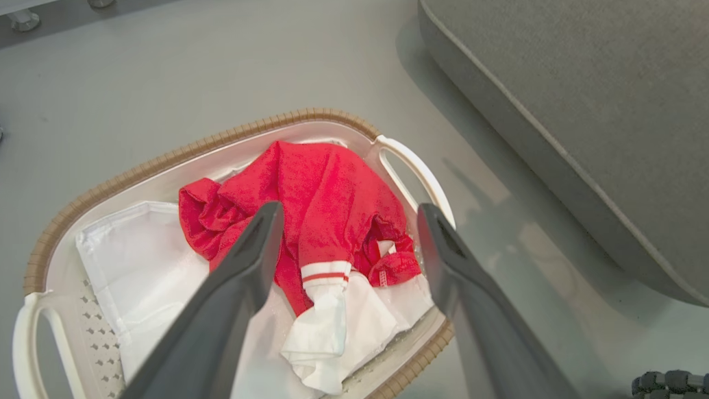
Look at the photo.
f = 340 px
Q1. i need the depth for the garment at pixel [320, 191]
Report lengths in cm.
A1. That's 27.9 cm.

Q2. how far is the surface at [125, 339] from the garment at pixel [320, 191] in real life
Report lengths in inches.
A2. Around 8.4 in.

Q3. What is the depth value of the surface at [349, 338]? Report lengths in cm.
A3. Maybe 27.2 cm.

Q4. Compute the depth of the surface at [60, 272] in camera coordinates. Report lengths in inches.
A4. Somewhere near 8.9 in.

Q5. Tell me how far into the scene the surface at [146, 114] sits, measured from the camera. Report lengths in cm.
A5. It's roughly 43.2 cm from the lens.

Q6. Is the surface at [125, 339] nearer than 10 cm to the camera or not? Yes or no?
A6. No.

